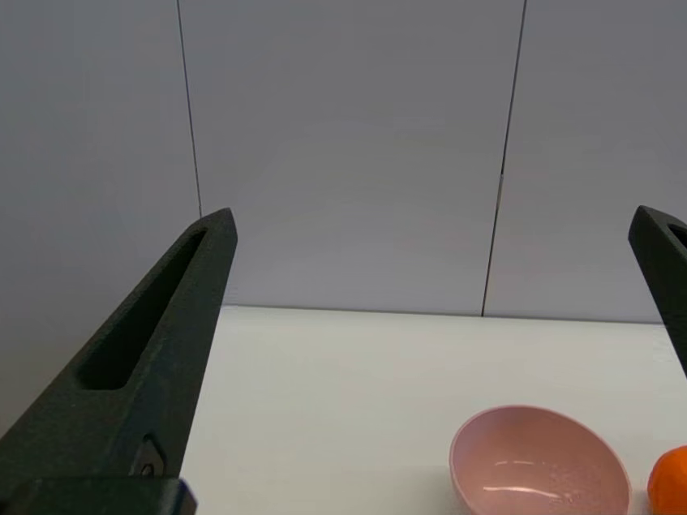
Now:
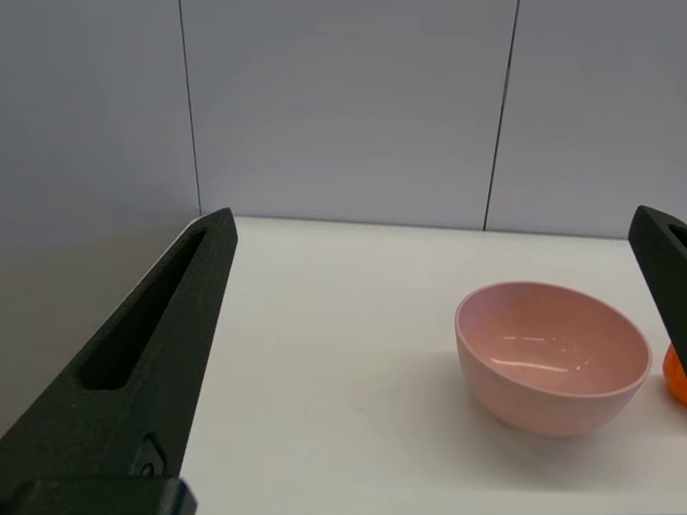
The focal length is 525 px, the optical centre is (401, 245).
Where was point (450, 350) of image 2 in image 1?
[444, 469]
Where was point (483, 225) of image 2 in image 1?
[481, 311]
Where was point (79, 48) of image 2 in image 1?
[96, 160]
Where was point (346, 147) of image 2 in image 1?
[349, 242]
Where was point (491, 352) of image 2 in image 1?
[484, 479]
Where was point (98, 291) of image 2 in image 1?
hidden
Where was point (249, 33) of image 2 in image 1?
[255, 145]
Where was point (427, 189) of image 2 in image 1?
[428, 279]
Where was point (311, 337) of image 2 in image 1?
[315, 453]
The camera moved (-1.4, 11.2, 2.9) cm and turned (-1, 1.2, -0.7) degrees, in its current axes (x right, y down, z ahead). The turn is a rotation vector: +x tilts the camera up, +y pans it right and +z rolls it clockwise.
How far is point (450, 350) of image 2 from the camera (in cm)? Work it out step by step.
Same point in image 1: (444, 469)
Lens distortion: small
Corrected for the turn = (444, 469) rotated by (1, -1.2, 0.7) degrees = (430, 458)
Shift in y = 458 - 350 = 108 px
Pixels from centre = 458 - 245 = 213 px
Depth = (focal length × move down - pixels from centre × move ahead) / shift = (525 × 11.2 - 213 × 2.9) / 108 = (5880 - 617.7) / 108 = 5262.3 / 108 = 48.7 cm
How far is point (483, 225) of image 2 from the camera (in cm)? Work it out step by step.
Same point in image 1: (481, 311)
Lens distortion: small
Corrected for the turn = (481, 311) rotated by (1, -1.2, 0.7) degrees = (469, 302)
Shift in y = 302 - 225 = 77 px
Pixels from centre = 302 - 245 = 57 px
Depth = (focal length × move down - pixels from centre × move ahead) / shift = (525 × 11.2 - 57 × 2.9) / 77 = (5880 - 165.3) / 77 = 5714.7 / 77 = 74.2 cm
